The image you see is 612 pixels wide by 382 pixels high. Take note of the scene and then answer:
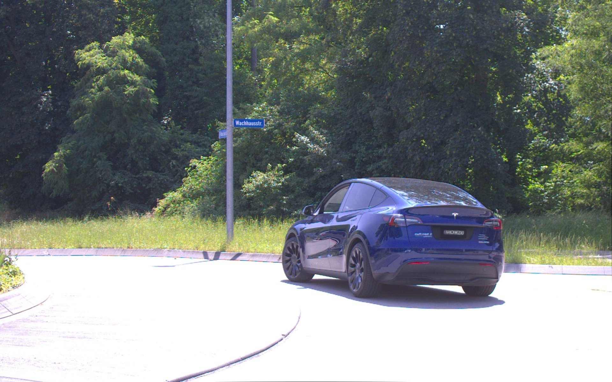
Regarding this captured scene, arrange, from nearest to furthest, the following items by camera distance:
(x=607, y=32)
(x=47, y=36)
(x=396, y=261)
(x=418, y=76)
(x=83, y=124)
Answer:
(x=396, y=261), (x=418, y=76), (x=607, y=32), (x=83, y=124), (x=47, y=36)

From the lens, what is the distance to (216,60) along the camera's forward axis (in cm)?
5258

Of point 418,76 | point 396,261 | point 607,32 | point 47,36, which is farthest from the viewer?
point 47,36

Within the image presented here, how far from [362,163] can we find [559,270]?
55.4 feet

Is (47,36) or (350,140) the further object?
(47,36)

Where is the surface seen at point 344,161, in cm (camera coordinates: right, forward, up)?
(131, 3543, 83)

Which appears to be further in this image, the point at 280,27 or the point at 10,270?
the point at 280,27

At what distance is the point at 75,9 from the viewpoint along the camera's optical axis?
54.4 metres

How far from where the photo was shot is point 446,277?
13329 millimetres

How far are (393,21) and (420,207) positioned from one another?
21.8 metres

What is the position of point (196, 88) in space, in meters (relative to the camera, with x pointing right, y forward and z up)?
(-5.46, 55.27, 4.96)

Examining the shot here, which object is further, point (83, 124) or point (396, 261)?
point (83, 124)

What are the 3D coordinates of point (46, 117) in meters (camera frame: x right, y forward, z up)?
(-12.75, 54.11, 3.44)

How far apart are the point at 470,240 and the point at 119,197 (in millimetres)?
35334

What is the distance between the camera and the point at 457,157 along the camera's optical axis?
33.5 m

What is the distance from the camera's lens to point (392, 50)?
3726 centimetres

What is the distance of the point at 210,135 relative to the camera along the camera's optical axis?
164ft

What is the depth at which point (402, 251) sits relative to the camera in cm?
1336

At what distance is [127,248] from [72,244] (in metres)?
1.71

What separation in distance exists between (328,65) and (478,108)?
935 centimetres

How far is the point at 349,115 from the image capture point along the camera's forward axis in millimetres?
38093

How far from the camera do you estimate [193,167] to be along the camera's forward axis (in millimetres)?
48792

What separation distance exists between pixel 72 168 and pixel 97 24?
12.2 metres
